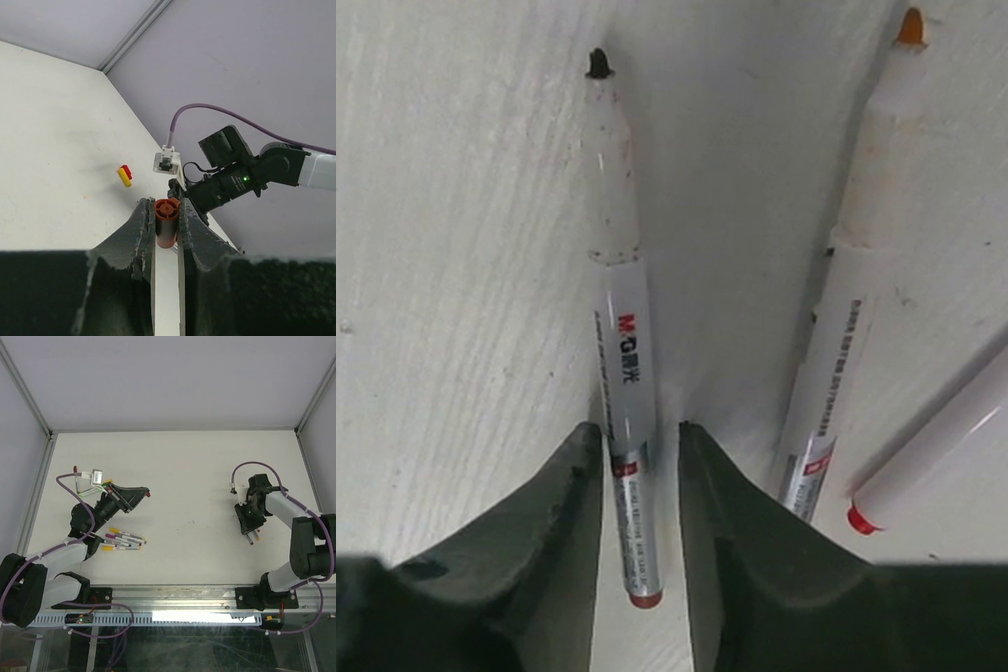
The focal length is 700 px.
### Is the spot at x=540, y=363 farther from the camera than the spot at x=707, y=130?
yes

### What depth would a depth sensor at the camera report for the spot at x=740, y=394? Measure in inches.
5.6

### Tell me the distance from the camera to the uncapped dark-tipped pen at pixel x=617, y=277. Measure in inches.
4.9

### depth from camera for the spot at x=593, y=671
Measure in inches.
8.5

### Please report the distance between the lens and the spot at x=424, y=387. Measure in inches.
5.8

### the spot at x=857, y=76 or the spot at x=605, y=651 nearer to camera
spot at x=857, y=76

### Give an estimate of the distance between the spot at x=605, y=651 and the uncapped dark-tipped pen at pixel x=617, y=277. Measure in inches.
5.3

